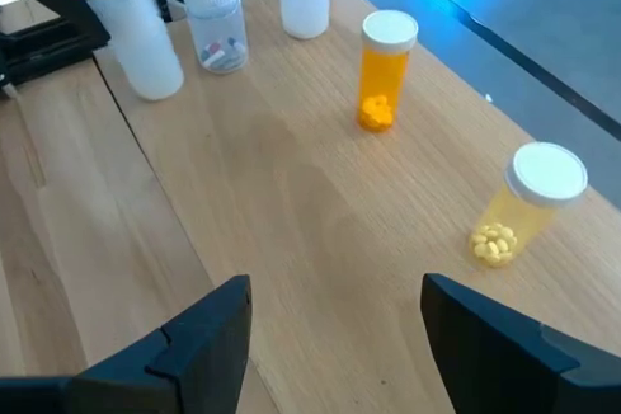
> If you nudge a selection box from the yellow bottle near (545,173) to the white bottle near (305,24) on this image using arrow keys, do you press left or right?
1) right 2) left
2)
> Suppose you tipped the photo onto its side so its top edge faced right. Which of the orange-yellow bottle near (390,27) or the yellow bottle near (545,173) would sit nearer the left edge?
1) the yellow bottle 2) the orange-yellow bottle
1)
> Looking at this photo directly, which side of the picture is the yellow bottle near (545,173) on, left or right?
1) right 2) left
1)
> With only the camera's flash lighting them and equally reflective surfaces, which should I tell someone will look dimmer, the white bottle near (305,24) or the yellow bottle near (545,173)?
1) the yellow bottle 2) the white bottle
2)
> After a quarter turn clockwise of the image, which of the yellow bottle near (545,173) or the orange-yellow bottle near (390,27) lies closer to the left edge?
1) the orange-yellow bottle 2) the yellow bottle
2)
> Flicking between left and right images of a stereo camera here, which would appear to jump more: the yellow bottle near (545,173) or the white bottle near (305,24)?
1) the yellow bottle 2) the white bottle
1)
